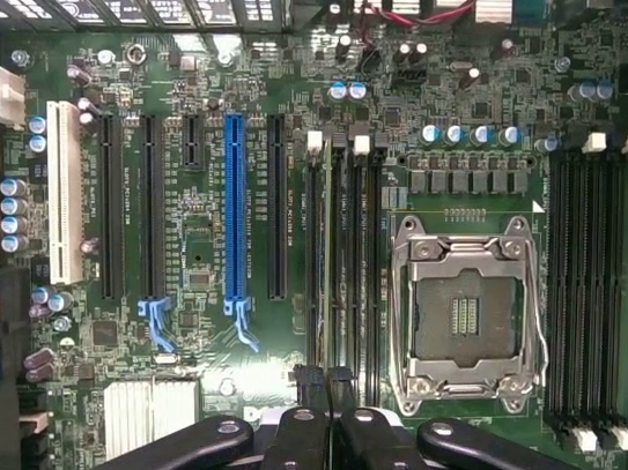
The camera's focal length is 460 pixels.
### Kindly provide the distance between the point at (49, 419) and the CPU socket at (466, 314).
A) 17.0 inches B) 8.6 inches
B)

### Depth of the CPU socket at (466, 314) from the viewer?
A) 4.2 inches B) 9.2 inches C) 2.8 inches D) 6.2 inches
B)

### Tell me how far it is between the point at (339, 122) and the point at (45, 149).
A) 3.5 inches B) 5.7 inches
B)

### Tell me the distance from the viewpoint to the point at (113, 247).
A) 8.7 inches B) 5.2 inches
A)

